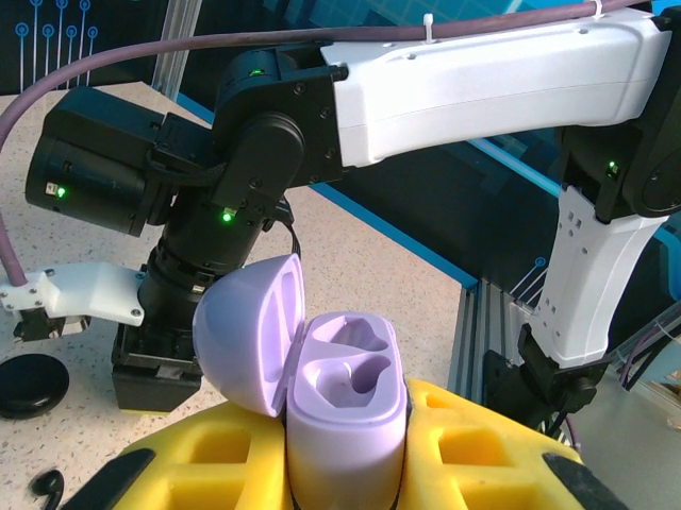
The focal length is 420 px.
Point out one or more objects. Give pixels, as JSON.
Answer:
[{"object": "charging case", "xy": [346, 408]}]

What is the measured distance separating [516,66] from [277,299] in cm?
20.6

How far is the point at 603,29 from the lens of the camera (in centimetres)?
21.7

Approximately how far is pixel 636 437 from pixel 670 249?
1.001ft

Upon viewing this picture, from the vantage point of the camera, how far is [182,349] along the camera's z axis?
27.1 cm

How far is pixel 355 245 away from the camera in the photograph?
2.213ft

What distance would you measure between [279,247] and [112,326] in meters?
0.251

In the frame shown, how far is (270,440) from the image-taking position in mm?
66

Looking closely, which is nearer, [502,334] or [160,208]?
[160,208]

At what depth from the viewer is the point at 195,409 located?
1.152ft

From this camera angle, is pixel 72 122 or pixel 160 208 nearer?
pixel 72 122

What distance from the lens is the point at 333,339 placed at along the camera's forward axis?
94 millimetres

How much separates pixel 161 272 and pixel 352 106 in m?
0.158

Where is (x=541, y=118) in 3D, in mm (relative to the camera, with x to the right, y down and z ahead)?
(116, -79, 237)

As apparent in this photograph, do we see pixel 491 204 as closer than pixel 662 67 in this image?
No

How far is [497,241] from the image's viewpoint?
75.7 centimetres

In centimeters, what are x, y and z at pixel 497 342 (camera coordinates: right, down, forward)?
(24.6, 13.9, 64.8)

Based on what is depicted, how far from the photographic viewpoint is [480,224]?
75.4 centimetres
